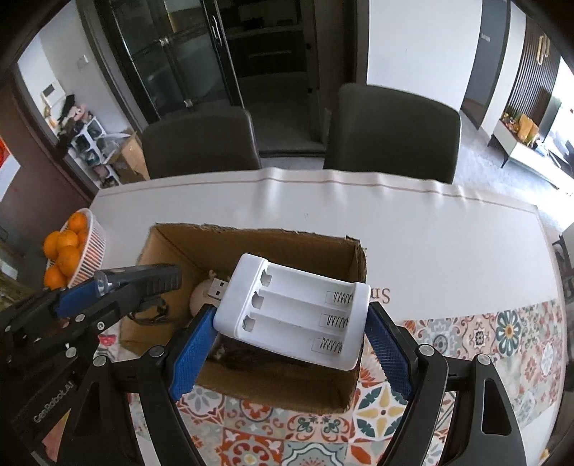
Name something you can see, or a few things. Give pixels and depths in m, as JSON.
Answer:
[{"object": "charger", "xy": [293, 308], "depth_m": 0.111}]

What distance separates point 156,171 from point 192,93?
3.222 ft

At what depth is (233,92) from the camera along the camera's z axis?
42.22 inches

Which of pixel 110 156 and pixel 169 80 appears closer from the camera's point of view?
pixel 169 80

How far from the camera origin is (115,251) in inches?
16.12

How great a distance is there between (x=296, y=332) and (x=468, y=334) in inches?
13.62

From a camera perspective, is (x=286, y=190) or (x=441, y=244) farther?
(x=286, y=190)

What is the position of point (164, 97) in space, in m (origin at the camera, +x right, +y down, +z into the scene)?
(-0.860, -1.026, 1.073)

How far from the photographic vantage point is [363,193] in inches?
15.91

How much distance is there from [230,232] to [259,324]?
0.125 meters

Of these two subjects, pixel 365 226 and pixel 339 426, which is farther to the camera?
pixel 365 226

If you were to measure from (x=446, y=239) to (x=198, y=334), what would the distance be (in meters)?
0.421

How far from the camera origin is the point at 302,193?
1.367ft

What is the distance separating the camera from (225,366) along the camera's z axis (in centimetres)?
25.2

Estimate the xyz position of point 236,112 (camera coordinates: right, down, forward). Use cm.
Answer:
(-12.0, -29.7, 41.4)

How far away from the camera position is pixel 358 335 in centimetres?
9.7

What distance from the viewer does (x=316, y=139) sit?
5.020 ft

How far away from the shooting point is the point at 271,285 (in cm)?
11.8
